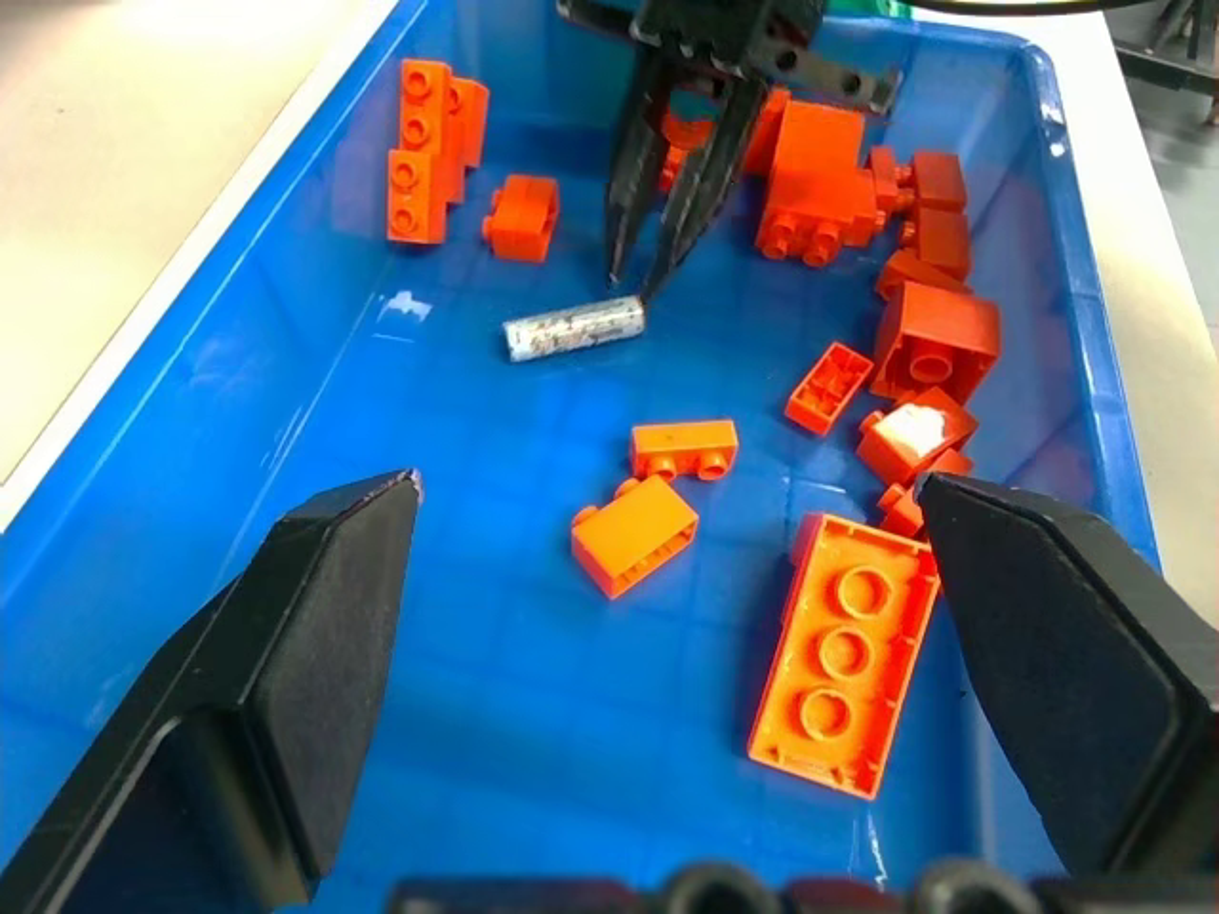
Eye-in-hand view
- Give your best guess for how wide the small orange plastic building brick at pixel (629, 537) is. Report lengths in mm.
- The small orange plastic building brick at pixel (629, 537): about 22 millimetres.
- From the image, estimate how long the small orange plastic building brick at pixel (629, 537) really is. Report lengths in mm.
- I make the small orange plastic building brick at pixel (629, 537) about 31 millimetres.
- Depth comparison between the small orange plastic building brick at pixel (629, 537) and the white battery at pixel (602, 322): which is farther?
- It's the white battery.
